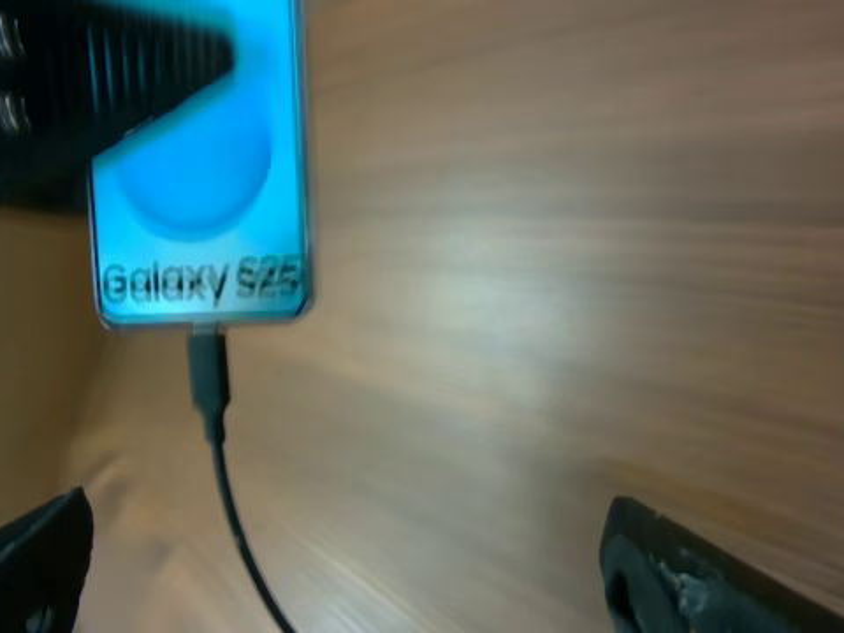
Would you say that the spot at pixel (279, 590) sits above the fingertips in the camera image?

No.

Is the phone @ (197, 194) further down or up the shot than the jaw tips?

The phone @ (197, 194) is further up in the shot.

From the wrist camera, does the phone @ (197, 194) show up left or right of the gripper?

It's left for the phone @ (197, 194).

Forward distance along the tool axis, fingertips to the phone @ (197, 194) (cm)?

Approx. 8.7cm.

